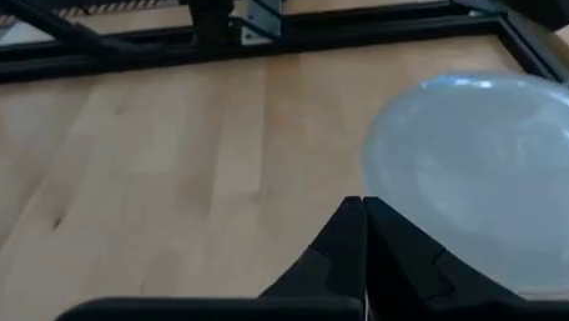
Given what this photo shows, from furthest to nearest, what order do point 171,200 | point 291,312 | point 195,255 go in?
point 171,200
point 195,255
point 291,312

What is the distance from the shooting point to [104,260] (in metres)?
0.34

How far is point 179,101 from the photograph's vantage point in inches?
18.86

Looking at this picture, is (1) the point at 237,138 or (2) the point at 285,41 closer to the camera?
(1) the point at 237,138

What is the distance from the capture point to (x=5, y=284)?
1.088 feet

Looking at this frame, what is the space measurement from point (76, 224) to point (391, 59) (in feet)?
1.24

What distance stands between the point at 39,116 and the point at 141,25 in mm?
203

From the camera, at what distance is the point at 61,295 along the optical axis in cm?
31.8

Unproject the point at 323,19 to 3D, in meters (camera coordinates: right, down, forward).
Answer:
(0.054, -0.191, 0.542)

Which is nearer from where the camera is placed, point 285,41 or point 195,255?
point 195,255

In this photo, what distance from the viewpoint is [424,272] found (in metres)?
0.07

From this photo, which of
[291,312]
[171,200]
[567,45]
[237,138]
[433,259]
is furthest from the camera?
[567,45]

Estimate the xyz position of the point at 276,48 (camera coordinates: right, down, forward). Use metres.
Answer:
(-0.010, -0.145, 0.523)

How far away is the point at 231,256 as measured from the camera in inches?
12.61

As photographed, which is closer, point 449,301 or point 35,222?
point 449,301

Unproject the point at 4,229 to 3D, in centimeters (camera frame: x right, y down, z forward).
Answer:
(-24.0, 5.8, 37.4)

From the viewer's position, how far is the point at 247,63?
526mm

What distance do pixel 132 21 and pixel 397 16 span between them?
1.292 ft

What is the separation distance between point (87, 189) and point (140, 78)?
0.610 feet

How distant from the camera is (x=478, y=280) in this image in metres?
0.06

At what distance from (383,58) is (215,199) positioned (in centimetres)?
27.6

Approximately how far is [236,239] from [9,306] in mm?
168

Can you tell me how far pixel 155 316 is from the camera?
38 mm
